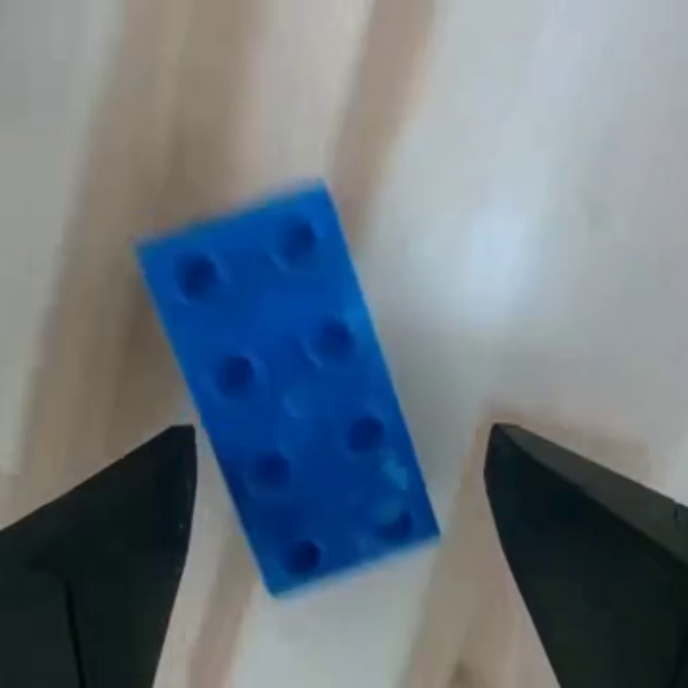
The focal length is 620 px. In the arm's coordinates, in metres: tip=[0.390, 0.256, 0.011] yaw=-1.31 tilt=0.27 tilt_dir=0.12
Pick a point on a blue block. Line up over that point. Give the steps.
Blue block: pixel (287, 383)
Going straight down, the gripper lands at: (345, 452)
Error right in the image ≈ -0.011 m
Error up in the image ≈ 0.014 m
Image right, in the arm's axes = (cos(yaw), sin(yaw)) = (cos(-1.31), sin(-1.31)) = (0.258, -0.966)
Image up, in the arm's axes = (-sin(yaw), cos(yaw)) = (0.966, 0.258)
Move = error right · image right + error up · image up = -0.011 · (0.258, -0.966) + 0.014 · (0.966, 0.258) = (0.011, 0.014) m
Goal = tip + move = (0.390, 0.256) + (0.011, 0.014) = (0.401, 0.270) m
Distance to move = √(0.011² + 0.014²) = 0.018 m
Lined up before moving (within 0.02 m)? 0.018 < 0.02, so yes
